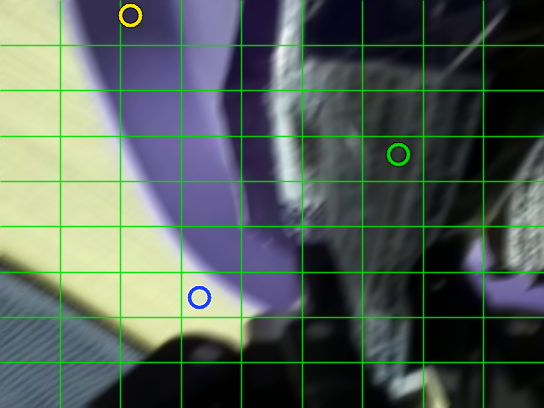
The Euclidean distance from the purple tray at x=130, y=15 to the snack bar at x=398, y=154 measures 9.6 centimeters.
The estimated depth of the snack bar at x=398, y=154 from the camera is 13.3 centimeters.
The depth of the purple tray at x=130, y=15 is 19.9 centimeters.
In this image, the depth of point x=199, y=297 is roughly 31.2 centimeters.
